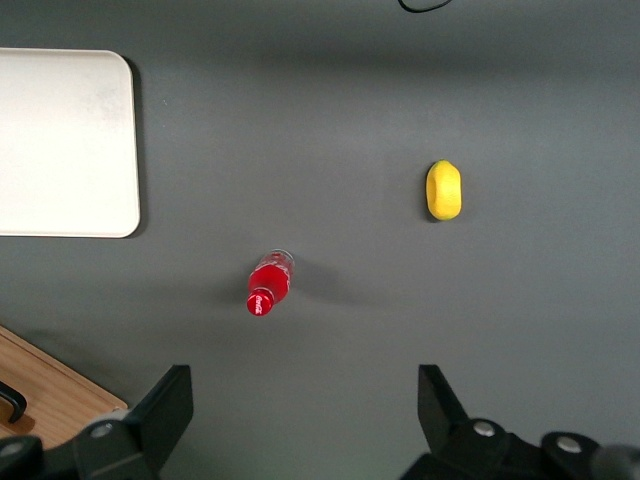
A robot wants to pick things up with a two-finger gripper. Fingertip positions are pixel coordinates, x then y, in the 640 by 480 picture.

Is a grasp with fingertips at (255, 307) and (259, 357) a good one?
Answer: No

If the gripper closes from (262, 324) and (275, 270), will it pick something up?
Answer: Yes

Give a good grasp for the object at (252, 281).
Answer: [[245, 283], [284, 301]]

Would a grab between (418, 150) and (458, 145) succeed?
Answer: No

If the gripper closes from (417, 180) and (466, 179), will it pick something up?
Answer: Yes

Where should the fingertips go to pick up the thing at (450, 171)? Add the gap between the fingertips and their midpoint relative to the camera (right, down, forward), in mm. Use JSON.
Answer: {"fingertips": [[416, 208], [465, 177]], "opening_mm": 85, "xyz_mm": [173, -70, 572]}

